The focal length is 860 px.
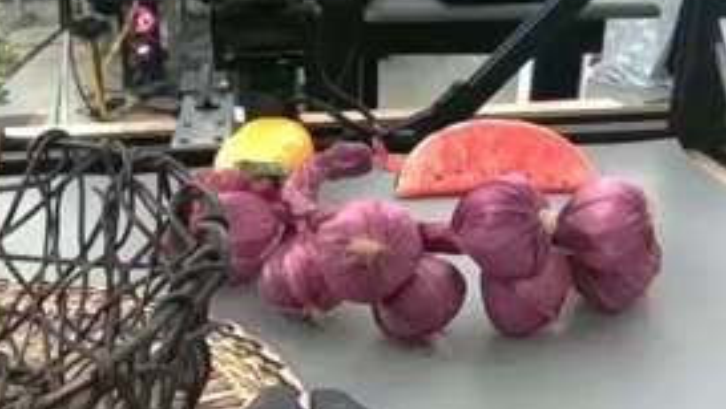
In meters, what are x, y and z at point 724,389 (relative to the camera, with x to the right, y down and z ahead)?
(0.133, 0.070, 0.340)

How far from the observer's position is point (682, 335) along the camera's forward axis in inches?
14.61

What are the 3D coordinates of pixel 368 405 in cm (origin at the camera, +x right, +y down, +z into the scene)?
(0.1, 7.6, 32.7)

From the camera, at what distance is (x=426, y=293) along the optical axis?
14.91 inches

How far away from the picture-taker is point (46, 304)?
1.246 feet

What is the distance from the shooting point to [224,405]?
0.317 m

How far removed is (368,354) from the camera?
35.4 centimetres

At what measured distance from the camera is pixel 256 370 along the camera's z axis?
336 mm

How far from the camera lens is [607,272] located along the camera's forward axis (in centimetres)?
39.5

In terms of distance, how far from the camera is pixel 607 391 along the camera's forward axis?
33.6 centimetres

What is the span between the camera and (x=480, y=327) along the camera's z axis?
14.83 inches
